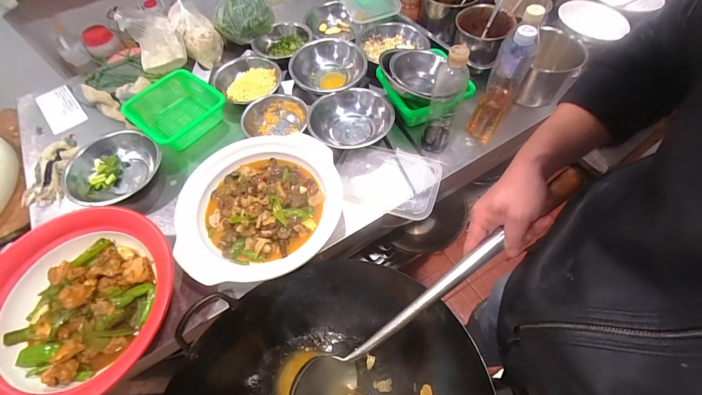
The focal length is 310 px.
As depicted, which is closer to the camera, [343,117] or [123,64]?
[343,117]

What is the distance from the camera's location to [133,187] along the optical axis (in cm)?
69.4

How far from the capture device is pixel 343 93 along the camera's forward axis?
0.730 meters

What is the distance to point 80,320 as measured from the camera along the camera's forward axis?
0.472 metres

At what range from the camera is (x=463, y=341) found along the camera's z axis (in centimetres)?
40.1

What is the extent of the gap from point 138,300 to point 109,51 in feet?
6.660

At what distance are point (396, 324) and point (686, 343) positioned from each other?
283 mm

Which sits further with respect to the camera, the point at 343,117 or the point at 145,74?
the point at 145,74

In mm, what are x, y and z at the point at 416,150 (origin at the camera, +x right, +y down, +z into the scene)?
(142, -102, 681)

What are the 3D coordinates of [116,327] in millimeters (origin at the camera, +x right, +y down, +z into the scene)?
(-363, 201, 485)

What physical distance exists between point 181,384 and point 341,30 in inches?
36.47

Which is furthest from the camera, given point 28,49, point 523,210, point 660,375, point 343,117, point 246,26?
point 28,49

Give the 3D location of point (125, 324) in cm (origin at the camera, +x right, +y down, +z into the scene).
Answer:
(-35.6, 20.1, 49.7)

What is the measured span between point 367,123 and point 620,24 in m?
0.710

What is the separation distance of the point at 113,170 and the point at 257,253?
40.8cm

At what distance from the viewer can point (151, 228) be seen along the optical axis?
0.517 meters

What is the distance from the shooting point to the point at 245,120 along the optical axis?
699 millimetres

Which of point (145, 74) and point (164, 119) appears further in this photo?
point (145, 74)

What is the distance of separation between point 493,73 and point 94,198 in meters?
0.821

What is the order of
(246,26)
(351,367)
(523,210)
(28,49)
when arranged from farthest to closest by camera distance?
(28,49) > (246,26) > (351,367) > (523,210)

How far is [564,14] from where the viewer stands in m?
0.789

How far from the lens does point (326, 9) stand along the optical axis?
91.8cm

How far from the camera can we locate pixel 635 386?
23.0cm
